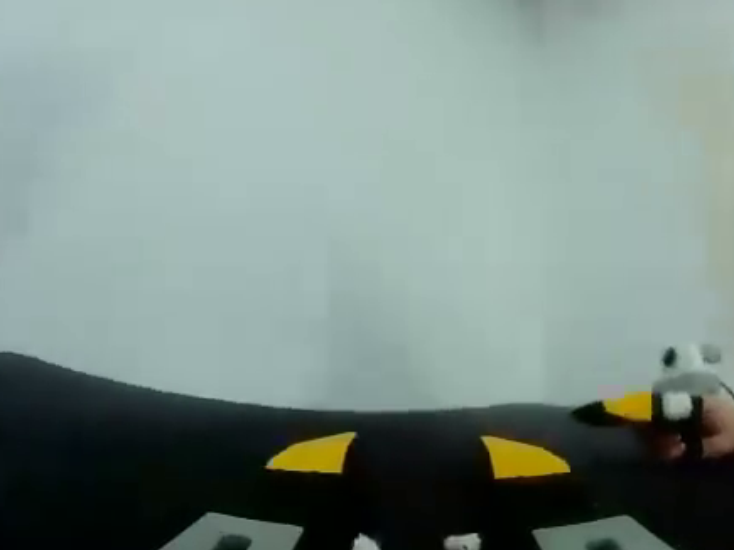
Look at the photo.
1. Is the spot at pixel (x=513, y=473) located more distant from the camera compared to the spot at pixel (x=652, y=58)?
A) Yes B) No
B) No
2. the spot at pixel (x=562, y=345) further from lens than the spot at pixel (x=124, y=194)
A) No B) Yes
B) Yes
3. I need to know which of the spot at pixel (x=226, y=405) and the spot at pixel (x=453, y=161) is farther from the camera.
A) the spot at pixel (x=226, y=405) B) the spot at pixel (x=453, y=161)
B) the spot at pixel (x=453, y=161)
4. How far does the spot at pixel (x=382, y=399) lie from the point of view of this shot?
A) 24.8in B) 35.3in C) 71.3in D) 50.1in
A) 24.8in
